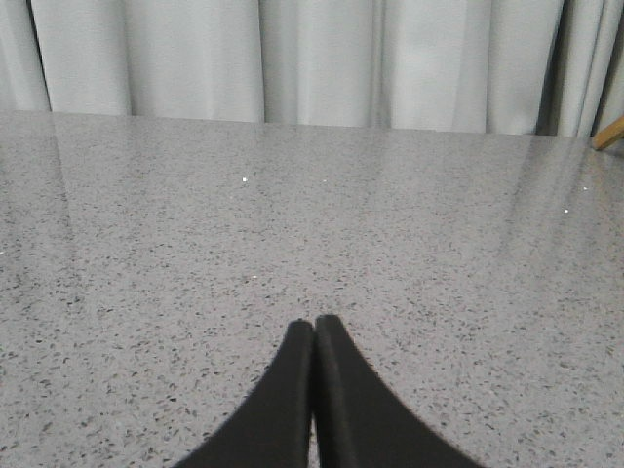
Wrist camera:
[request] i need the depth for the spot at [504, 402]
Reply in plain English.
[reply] It's 20.8 cm away.
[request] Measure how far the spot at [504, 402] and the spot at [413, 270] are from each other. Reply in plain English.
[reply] ~10.8 cm
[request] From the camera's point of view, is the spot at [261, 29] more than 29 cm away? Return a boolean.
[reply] True
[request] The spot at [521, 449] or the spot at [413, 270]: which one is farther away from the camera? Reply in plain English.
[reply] The spot at [413, 270] sits farther back.
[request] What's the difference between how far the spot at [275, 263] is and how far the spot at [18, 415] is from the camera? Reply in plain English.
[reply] It's 11.3 cm farther away.
